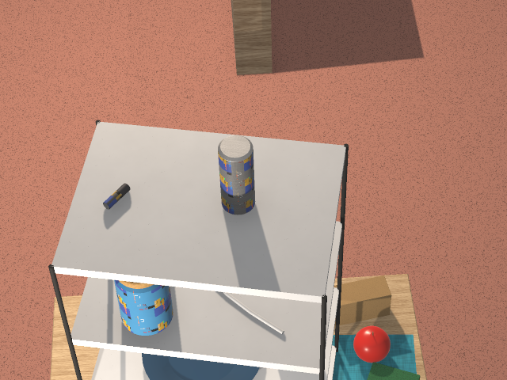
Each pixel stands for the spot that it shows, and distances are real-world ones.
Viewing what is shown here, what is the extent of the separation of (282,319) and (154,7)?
8.254 feet

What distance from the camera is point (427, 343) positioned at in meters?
3.427

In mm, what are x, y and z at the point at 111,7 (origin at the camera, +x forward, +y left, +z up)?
(4367, 505, 648)

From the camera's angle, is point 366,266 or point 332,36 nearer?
point 366,266

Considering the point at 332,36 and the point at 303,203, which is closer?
the point at 303,203

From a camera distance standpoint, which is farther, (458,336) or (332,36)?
(332,36)

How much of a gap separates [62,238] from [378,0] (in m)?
2.671

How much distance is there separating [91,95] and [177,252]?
2.287 metres

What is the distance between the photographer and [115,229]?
190.8cm

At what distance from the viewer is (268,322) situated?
2.020 metres

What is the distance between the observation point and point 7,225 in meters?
3.738

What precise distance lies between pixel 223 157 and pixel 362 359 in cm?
77.0

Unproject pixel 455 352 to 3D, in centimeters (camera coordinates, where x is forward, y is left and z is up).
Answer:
(340.4, -55.8, -45.1)

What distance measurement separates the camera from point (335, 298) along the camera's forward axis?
2298 mm

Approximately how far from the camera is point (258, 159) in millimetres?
1993

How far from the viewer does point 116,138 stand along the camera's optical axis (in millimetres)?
2032

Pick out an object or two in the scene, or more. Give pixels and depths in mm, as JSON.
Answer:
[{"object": "box", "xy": [364, 300], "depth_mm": 2469}, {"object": "can", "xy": [237, 174], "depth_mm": 1841}]

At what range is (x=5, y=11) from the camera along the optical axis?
4367 millimetres
